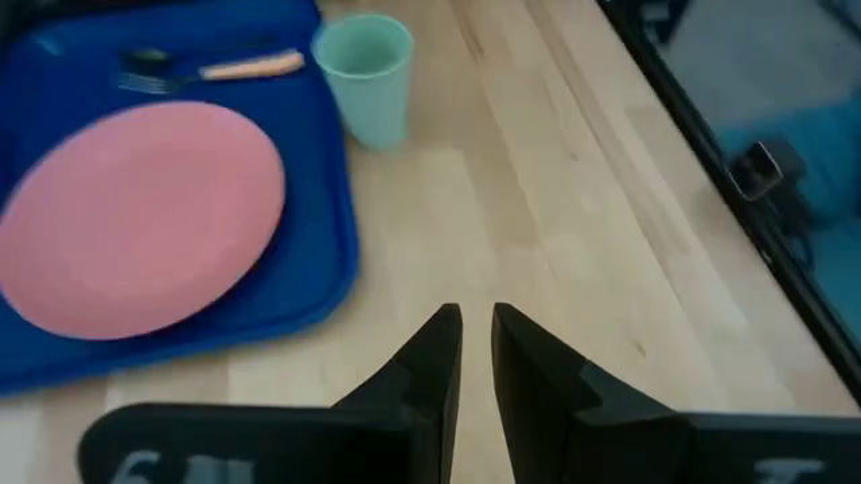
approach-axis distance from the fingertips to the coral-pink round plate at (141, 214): 31 cm
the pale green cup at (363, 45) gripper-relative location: 8 cm left; 9 cm up; 35 cm forward
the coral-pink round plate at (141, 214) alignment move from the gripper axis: 30 cm left; 6 cm down
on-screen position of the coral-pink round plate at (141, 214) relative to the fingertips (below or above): above
